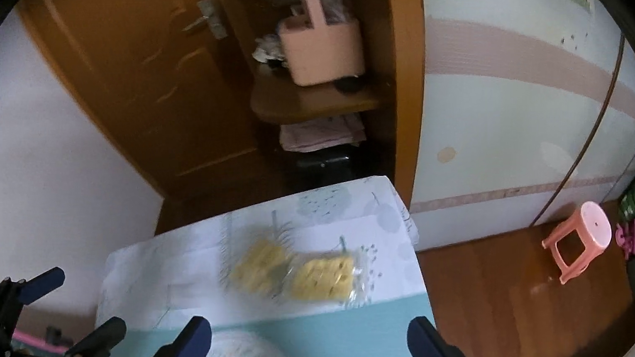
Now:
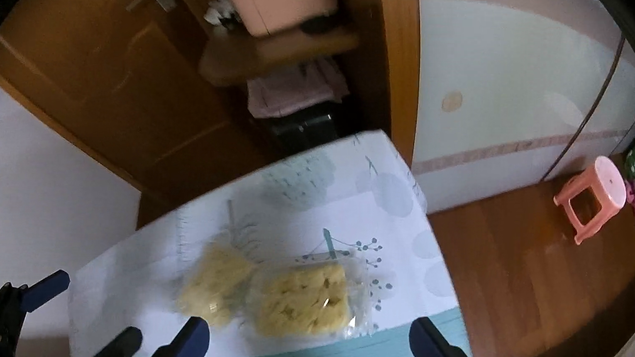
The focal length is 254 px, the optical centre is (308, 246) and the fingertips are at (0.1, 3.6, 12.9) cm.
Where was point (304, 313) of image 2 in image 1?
[324, 284]
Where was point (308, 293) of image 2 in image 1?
[328, 271]
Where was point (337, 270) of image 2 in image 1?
[348, 258]
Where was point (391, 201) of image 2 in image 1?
[386, 222]
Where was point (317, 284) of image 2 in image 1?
[334, 266]
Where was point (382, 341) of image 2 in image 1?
[373, 310]
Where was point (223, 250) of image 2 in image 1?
[271, 241]
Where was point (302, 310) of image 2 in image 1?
[323, 282]
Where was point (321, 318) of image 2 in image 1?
[335, 287]
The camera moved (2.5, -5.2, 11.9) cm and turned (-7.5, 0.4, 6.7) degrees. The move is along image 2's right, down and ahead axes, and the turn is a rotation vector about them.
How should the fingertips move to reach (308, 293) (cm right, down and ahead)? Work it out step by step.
In image 1: (328, 271)
Lens distortion: small
With the camera's turn undone = (328, 271) rotated by (7.5, -0.4, -6.7) degrees = (327, 235)
Disparity in y = 235 - 293 = -58 px
Pixels from centre = 235 - 246 = -11 px
Depth = (focal length × move down - pixels from centre × move ahead) / disparity = (254 × (-5.2) - (-11) × 11.9) / (-58) = (-1320.8 - (-130.9)) / (-58) = -1189.9 / (-58) = 20.5 cm
Right of the camera = (x - centre x) × depth / focal length = (308 - 308) × 20.5 / 254 = 0.0 cm
Down from the camera = (y - centre y) × depth / focal length = (293 - 246) × 20.5 / 254 = 3.8 cm
From the fingertips = (right, down, depth) - fingertips = (0.0, 3.8, 20.5) - (0.1, 3.6, 12.9) = (-0.1, 0.2, 7.6) cm
Between the fingers? no
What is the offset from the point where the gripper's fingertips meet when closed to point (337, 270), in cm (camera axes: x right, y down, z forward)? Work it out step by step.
In image 1: (348, 258)
Lens distortion: small
With the camera's turn undone = (348, 258) rotated by (7.5, -0.4, -6.7) degrees = (346, 220)
Disparity in y = 220 - 270 = -50 px
Pixels from centre = 220 - 246 = -26 px
Depth = (focal length × move down - pixels from centre × move ahead) / disparity = (254 × (-5.2) - (-26) × 11.9) / (-50) = (-1320.8 - (-309.4)) / (-50) = -1011.4 / (-50) = 20.2 cm
Right of the camera = (x - centre x) × depth / focal length = (337 - 308) × 20.2 / 254 = 2.3 cm
Down from the camera = (y - centre y) × depth / focal length = (270 - 246) × 20.2 / 254 = 1.9 cm
From the fingertips = (right, down, depth) - fingertips = (2.3, 1.9, 20.2) - (0.1, 3.6, 12.9) = (2.2, -1.7, 7.3) cm
Between the fingers? no
